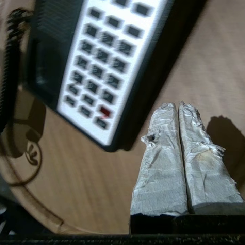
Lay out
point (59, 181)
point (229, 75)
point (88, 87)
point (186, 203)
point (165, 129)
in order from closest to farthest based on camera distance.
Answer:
point (186, 203) → point (165, 129) → point (229, 75) → point (88, 87) → point (59, 181)

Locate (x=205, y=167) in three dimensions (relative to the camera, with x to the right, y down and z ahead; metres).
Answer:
(0.031, 0.017, 0.077)

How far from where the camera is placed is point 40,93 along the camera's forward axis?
258 millimetres

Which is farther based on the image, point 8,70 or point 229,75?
point 8,70

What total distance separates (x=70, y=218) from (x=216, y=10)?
0.907ft

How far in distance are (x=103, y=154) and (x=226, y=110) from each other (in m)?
0.14

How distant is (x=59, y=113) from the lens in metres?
0.24

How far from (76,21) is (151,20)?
0.253 ft

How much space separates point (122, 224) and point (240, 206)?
0.641ft

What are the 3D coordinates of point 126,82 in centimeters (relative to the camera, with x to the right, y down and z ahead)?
(0.4, -3.4, 18.4)

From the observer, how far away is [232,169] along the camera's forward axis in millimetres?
175

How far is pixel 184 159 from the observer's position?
8.4 centimetres

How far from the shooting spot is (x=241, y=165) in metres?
0.17

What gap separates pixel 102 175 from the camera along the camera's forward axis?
24.9 centimetres

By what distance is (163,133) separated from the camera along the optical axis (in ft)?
0.31

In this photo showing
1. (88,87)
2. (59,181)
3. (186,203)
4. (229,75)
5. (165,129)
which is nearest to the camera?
(186,203)

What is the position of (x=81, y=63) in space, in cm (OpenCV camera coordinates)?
(-3.7, -5.4, 21.0)

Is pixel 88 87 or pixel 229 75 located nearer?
pixel 229 75

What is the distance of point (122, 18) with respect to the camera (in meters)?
0.17

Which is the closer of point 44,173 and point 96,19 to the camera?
point 96,19

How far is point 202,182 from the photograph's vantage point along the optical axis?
7.2 centimetres

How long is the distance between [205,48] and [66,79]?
0.444 feet
